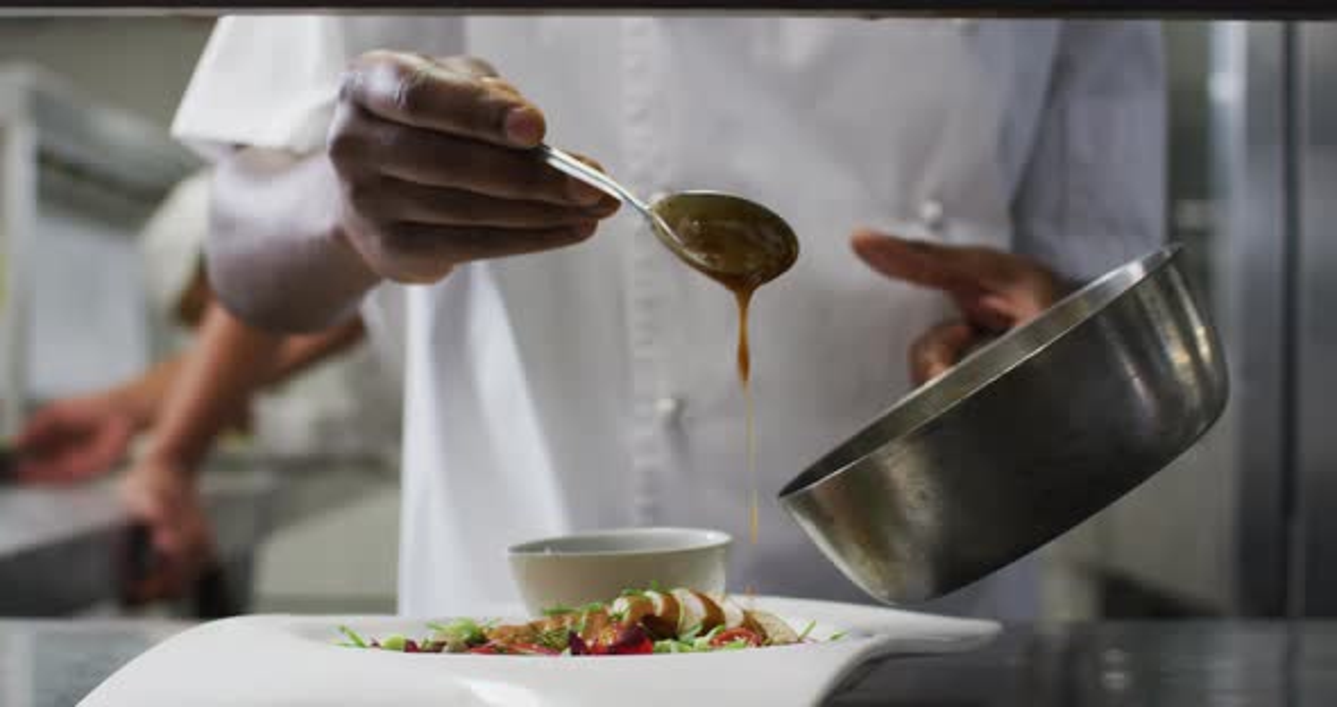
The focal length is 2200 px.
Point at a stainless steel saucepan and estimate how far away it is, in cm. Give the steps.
Location: (1020, 438)
Endpoints: (830, 556), (1206, 320)
Apparent span = sqrt((1206 - 830)^2 + (556 - 320)^2) = 444 px
Real span: about 19.3 cm
Distance = focal length * real span / apparent span = 2200 * 19.3 / 444 = 95.6 cm
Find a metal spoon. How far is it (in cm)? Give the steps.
Location: (703, 227)
Endpoints: (538, 150), (792, 263)
Apparent span = sqrt((792 - 538)^2 + (263 - 150)^2) = 278 px
Real span: about 12.3 cm
Distance = focal length * real span / apparent span = 2200 * 12.3 / 278 = 97.3 cm
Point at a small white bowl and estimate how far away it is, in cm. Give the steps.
Location: (617, 565)
Endpoints: (511, 574), (728, 554)
Apparent span = sqrt((728 - 511)^2 + (574 - 554)^2) = 218 px
Real span: about 10.5 cm
Distance = focal length * real span / apparent span = 2200 * 10.5 / 218 = 106.0 cm
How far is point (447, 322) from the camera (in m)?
1.408
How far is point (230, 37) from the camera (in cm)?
137.9
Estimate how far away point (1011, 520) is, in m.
0.953
